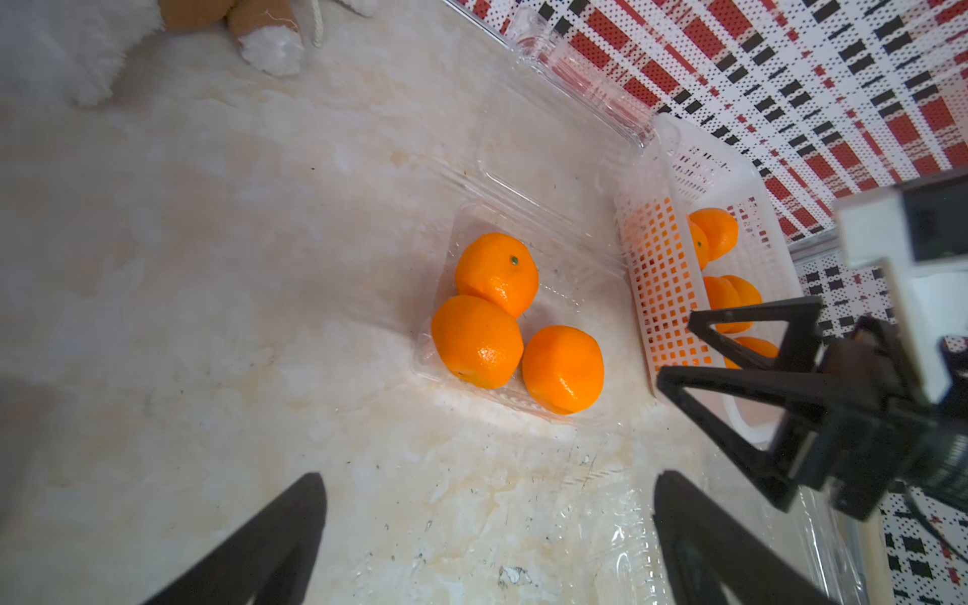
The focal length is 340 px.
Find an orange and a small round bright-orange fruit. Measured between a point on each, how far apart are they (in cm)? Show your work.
Orange: pixel (475, 330), depth: about 24.5 cm
Small round bright-orange fruit: pixel (562, 364), depth: about 28.6 cm
Gap in the image plane: about 7.8 cm
Depth gap = 28.6 - 24.5 = 4.1 cm
Total distance = sqrt(gap in the image plane^2 + depth gap^2) = sqrt(7.8^2 + 4.1^2) = 8.8 cm
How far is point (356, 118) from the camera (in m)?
0.310
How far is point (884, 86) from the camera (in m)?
0.487
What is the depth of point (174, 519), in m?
0.186
